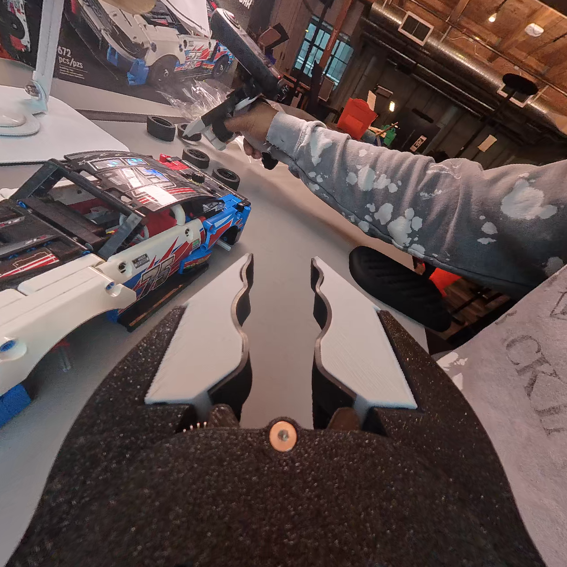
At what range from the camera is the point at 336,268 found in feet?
1.19

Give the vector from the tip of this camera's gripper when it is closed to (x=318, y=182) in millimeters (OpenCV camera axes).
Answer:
(61, -161, 260)

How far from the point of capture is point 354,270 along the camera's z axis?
0.37 m

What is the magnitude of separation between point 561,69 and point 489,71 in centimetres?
105.4

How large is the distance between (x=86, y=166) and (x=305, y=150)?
0.32 meters

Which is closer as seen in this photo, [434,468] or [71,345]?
[434,468]

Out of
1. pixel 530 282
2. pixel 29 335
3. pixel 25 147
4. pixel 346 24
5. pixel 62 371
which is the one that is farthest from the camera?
pixel 346 24

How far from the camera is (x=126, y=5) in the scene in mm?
256

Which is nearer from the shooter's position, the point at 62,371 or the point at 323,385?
the point at 323,385

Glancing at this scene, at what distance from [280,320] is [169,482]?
0.20m

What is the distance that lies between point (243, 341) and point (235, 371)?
1.2 centimetres

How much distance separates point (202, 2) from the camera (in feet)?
1.19

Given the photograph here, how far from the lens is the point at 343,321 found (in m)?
0.09

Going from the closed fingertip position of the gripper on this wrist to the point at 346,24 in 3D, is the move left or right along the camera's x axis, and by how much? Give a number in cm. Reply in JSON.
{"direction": "right", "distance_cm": 131.9}

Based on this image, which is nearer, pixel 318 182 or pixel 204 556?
pixel 204 556

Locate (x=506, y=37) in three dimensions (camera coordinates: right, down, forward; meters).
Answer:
(4.034, -4.462, 4.307)

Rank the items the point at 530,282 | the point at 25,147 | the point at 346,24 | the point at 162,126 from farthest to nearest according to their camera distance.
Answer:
the point at 346,24
the point at 162,126
the point at 530,282
the point at 25,147

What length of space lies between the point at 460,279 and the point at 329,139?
3.41 m

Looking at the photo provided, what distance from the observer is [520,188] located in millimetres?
288

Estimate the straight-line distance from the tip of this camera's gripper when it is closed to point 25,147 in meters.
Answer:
0.31

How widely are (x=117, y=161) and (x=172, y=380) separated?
190 millimetres

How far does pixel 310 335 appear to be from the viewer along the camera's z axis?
24.2 centimetres

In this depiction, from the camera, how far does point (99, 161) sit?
0.17m

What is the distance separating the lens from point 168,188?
0.19 metres

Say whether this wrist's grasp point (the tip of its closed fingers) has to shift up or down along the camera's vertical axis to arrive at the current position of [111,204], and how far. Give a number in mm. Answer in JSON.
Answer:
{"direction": "up", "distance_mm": 38}

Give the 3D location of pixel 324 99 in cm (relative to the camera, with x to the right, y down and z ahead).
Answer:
(76.2, -338.6, 436.8)

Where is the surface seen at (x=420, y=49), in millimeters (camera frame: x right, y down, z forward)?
(2838, -4838, 4911)
